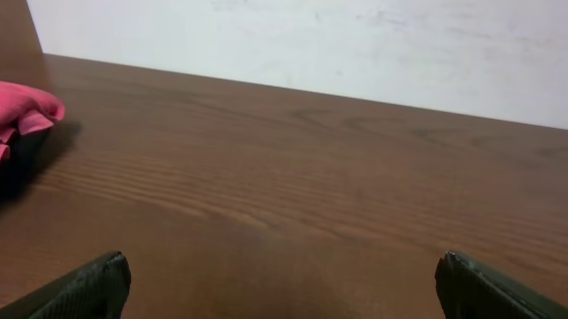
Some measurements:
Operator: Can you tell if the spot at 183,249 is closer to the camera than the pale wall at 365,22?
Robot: Yes
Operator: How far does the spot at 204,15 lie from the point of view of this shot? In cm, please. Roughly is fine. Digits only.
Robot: 57
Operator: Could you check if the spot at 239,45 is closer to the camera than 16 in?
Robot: No
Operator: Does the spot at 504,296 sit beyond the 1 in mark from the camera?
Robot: Yes
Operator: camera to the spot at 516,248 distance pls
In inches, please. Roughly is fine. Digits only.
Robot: 13
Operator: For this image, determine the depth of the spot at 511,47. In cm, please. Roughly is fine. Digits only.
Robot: 53
